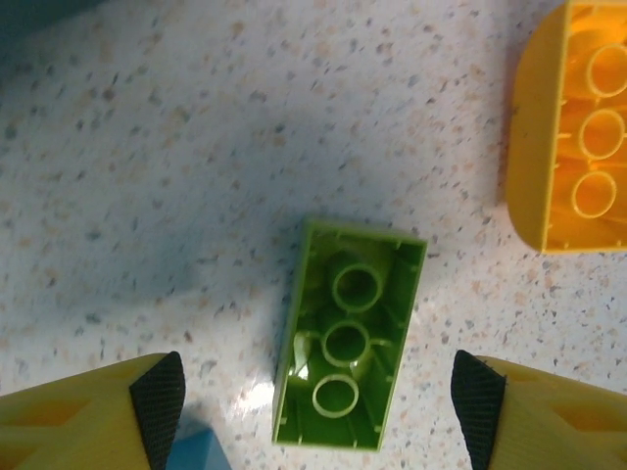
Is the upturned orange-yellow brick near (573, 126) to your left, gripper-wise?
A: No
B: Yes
A
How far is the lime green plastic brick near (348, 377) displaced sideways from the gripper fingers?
0.8 centimetres right.
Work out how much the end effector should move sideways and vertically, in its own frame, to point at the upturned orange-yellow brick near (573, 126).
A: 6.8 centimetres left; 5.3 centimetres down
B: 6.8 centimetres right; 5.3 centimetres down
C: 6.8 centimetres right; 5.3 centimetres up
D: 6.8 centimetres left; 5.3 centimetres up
C
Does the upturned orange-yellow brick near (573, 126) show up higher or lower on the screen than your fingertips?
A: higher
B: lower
A
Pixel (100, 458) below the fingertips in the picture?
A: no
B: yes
B
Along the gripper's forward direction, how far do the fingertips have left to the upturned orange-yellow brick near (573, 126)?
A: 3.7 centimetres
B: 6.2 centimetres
A
